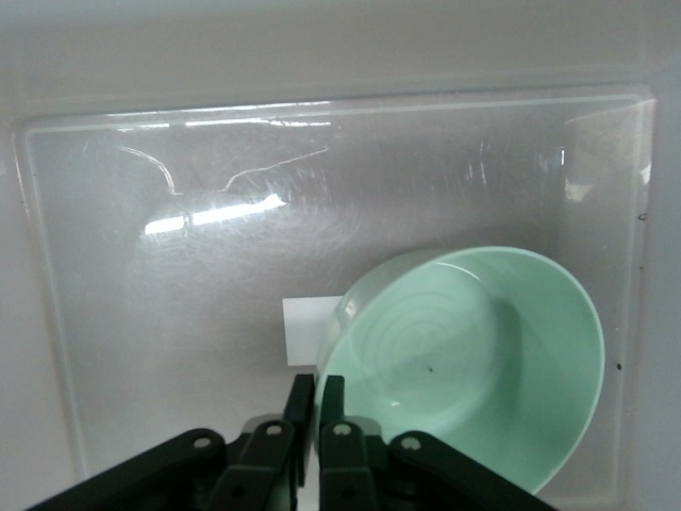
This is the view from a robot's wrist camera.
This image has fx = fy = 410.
### From the camera, how far is point <202, 31>, in cm? Answer in JSON.
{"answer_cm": 17.8}

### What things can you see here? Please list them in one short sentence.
I can see a pale green bowl or cup, a white rectangular piece, a clear plastic bin and a black gripper.

### how far away is the white label @ <308, 330> from the camera in this shot
(in cm) Answer in JSON.
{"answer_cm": 20.3}

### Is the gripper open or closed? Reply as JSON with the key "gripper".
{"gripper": "closed"}

### Point <256, 428> or point <42, 456>, which one's closer? Answer in JSON.
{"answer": "point <256, 428>"}

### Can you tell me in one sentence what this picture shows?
A black gripper is at the rim of a pale green round container, which sits in a scuffed plastic bin next to a white rectangular piece.

